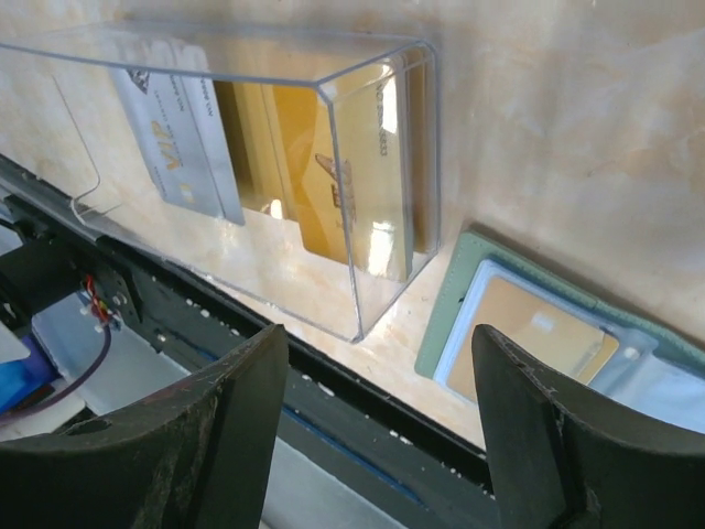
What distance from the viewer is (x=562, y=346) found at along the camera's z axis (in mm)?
187

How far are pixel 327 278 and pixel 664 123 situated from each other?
185mm

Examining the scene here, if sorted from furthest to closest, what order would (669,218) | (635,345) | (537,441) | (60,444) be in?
(635,345), (669,218), (537,441), (60,444)

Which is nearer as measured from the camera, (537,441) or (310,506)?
(537,441)

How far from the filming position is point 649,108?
0.435 feet

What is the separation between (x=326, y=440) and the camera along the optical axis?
38.6 cm

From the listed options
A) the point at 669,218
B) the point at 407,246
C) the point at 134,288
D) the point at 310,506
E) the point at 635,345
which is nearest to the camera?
the point at 669,218

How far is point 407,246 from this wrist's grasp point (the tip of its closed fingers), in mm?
66

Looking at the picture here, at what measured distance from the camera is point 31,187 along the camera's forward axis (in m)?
0.496

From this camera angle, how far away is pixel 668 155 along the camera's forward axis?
5.35 inches

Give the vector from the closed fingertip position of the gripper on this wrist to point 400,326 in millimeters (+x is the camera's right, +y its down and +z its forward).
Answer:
(18, 12, 110)

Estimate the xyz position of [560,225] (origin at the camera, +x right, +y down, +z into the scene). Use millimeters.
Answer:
(77, -14, 170)

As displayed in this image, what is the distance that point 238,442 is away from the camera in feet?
0.329

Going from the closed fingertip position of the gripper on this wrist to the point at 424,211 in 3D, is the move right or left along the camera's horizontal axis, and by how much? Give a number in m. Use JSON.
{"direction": "right", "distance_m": 0.022}

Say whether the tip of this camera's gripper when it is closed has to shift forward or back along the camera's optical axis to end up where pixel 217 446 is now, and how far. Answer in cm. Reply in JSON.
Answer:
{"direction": "back", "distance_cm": 6.1}

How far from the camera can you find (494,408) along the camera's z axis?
0.382ft

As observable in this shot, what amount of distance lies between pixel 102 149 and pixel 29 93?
0.082 meters

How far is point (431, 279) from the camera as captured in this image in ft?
0.739

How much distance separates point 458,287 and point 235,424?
133 mm

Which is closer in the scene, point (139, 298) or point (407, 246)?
point (407, 246)

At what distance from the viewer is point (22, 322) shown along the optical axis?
1.487 ft

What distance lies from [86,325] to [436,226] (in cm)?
58.4

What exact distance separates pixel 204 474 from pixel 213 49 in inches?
7.13

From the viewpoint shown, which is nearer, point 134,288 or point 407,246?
point 407,246

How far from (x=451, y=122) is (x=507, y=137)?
2.2 cm

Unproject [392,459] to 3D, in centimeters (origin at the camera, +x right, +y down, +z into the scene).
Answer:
(3.0, 14.1, 34.4)

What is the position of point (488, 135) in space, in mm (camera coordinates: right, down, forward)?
(49, -47, 169)
